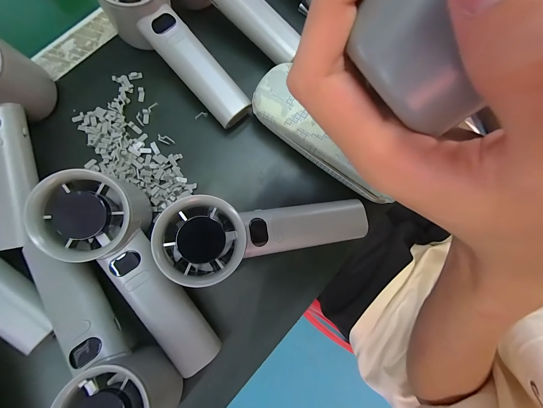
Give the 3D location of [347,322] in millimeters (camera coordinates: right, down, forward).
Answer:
(105, 163, 337)

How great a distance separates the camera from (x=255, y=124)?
23.3 centimetres

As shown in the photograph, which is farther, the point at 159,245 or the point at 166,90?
the point at 166,90

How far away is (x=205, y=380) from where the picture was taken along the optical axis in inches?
7.52

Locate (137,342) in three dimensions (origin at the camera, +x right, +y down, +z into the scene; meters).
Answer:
(-0.110, 0.114, 0.201)

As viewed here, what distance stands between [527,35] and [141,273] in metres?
0.201

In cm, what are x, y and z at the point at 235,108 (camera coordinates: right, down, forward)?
(-3.1, -8.2, 21.0)

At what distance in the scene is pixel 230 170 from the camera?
0.749ft

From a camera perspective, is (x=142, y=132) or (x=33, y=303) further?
(x=142, y=132)

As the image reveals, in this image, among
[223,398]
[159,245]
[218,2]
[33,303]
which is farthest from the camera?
[218,2]

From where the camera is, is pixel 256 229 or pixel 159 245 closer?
pixel 159 245

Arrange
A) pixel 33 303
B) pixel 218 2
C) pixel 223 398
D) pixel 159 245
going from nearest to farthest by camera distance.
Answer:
pixel 159 245 → pixel 33 303 → pixel 223 398 → pixel 218 2

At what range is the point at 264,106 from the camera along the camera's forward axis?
20.3 centimetres

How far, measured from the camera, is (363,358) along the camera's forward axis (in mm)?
340

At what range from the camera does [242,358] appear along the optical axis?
0.199 metres

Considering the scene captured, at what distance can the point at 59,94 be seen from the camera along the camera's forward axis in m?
0.223

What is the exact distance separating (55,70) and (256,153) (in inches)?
8.00

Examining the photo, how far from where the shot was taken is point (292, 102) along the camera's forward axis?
0.199 m

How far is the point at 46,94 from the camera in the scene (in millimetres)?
217

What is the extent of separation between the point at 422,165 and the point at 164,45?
219 mm

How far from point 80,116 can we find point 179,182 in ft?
0.355

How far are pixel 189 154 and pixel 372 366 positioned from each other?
1.161ft

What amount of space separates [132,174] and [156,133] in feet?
0.144
